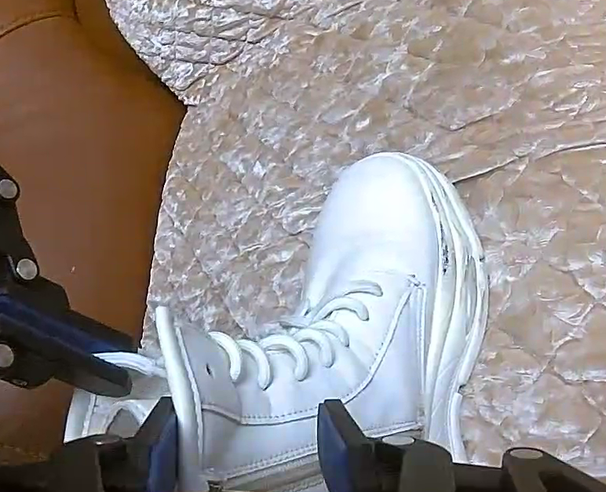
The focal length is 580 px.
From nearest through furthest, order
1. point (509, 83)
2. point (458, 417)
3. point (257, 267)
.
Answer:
point (458, 417), point (509, 83), point (257, 267)

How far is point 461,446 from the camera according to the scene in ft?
0.992

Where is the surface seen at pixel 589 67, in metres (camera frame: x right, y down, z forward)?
(0.189, -0.120, 0.339)

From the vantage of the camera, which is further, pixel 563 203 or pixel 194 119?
pixel 194 119

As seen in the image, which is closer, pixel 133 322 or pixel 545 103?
pixel 545 103

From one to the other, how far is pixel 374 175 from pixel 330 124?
0.169 m

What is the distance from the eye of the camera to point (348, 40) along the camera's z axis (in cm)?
52.6

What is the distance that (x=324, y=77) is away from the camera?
53.4cm

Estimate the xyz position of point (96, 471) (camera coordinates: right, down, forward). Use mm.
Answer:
(-32, 35, 82)

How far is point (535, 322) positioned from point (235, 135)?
404mm

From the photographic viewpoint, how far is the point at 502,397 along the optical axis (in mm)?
299

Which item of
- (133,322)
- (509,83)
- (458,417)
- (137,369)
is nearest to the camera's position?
(137,369)

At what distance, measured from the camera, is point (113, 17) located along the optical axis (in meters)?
0.718

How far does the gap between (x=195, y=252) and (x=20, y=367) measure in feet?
1.440

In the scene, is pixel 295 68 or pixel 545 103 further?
pixel 295 68

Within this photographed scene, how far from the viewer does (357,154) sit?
1.508 ft

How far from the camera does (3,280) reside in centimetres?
15.8

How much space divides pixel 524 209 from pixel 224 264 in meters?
0.294

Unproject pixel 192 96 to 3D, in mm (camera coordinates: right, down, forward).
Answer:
(-141, -197, 740)

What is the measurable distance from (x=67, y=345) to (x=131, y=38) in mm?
656

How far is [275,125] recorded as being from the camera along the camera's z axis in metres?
0.563

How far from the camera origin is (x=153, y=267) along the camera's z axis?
637 mm

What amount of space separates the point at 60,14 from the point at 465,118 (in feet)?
2.086
